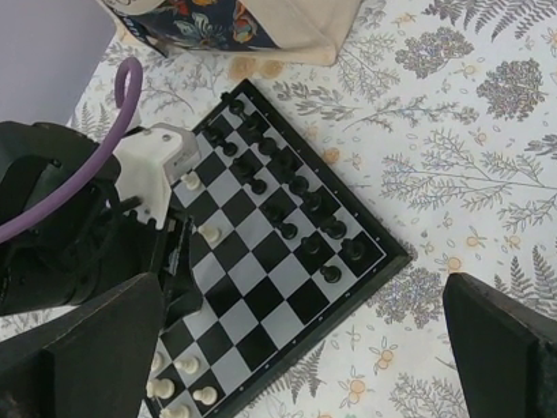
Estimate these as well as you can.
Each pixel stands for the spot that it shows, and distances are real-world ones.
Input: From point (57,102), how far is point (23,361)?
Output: Approximately 76.6 cm
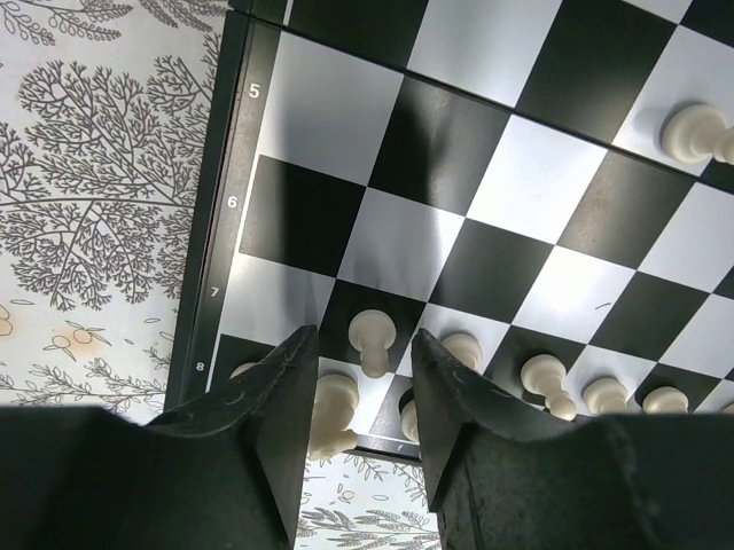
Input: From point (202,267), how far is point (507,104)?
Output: Approximately 10.2 cm
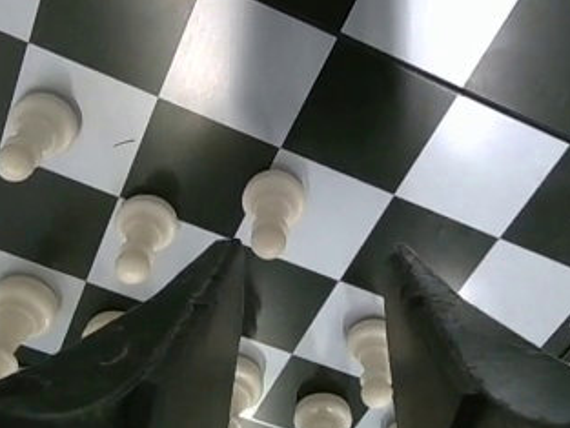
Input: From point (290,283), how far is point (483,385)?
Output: Approximately 12.4 cm
